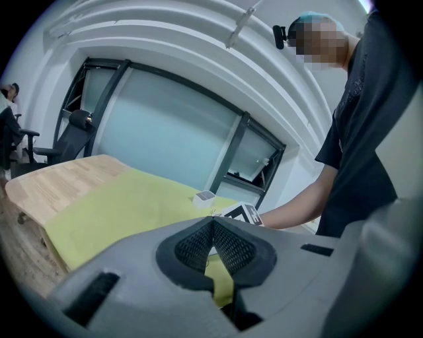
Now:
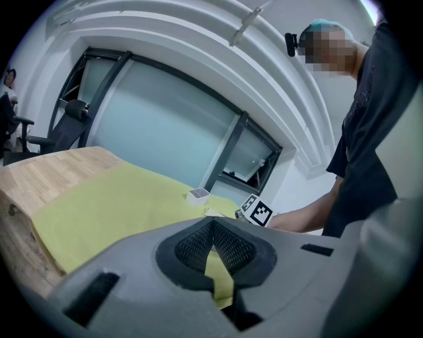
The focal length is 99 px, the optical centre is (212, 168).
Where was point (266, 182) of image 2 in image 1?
[271, 181]
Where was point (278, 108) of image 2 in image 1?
[279, 106]
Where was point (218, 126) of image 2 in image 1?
[220, 128]
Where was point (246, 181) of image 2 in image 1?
[251, 181]
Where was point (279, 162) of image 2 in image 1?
[284, 160]
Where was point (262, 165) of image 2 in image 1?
[267, 164]
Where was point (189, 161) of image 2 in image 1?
[193, 164]
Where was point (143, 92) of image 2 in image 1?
[145, 98]
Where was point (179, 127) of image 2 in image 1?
[182, 131]
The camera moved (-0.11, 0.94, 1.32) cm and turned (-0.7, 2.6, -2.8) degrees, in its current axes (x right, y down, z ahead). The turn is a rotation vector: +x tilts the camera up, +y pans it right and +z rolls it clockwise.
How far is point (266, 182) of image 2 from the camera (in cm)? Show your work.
Same point in image 1: (271, 181)
Lens distortion: too large to triangulate
Depth ~ 150.7 cm
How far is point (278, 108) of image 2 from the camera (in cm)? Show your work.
Same point in image 1: (279, 106)
Lens distortion: too large to triangulate
Depth ~ 94.8 cm
